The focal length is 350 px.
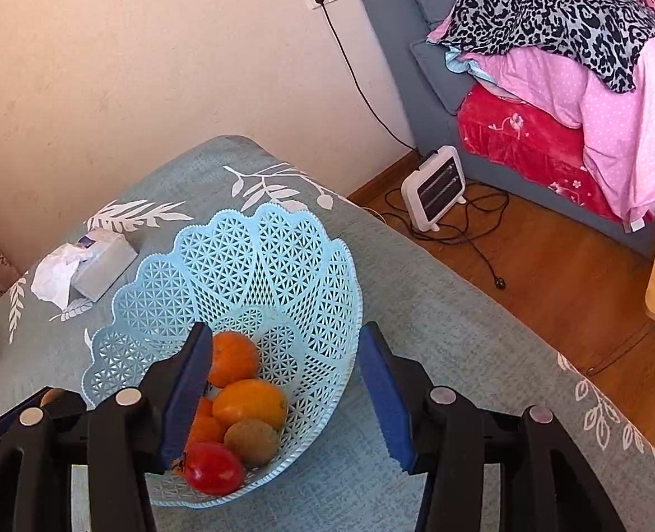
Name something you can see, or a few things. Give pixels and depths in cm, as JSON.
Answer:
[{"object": "tissue pack", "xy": [96, 264], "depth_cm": 36.3}, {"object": "red tomato", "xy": [214, 468], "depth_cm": 12.9}, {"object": "grey-green leaf-print cloth", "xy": [455, 354], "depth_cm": 18.4}, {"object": "kiwi", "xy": [251, 442], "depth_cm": 15.4}, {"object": "light blue lattice basket", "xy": [264, 258], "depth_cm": 26.7}, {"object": "small heater", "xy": [435, 185], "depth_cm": 124.5}]

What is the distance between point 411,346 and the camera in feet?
0.653

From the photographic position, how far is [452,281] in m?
0.219

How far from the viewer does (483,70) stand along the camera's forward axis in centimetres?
100.6

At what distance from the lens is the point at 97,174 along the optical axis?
937 millimetres

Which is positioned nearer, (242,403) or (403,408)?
(403,408)

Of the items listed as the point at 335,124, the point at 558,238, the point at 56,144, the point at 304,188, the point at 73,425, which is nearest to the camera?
the point at 73,425

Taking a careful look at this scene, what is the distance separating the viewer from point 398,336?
0.679 feet

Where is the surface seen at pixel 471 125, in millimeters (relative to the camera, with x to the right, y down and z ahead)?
(568, -523, 1166)

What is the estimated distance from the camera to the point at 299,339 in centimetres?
23.6

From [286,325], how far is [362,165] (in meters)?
1.346

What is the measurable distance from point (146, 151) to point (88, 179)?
22.7 cm

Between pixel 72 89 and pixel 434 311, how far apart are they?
1.186 m

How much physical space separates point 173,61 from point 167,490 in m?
1.182

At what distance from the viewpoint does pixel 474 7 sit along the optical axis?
949mm

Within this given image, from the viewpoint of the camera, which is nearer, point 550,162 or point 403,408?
point 403,408

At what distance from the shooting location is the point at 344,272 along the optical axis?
20.0 cm

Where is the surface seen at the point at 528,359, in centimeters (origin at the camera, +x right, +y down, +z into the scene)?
(11.4, 5.3, 16.6)
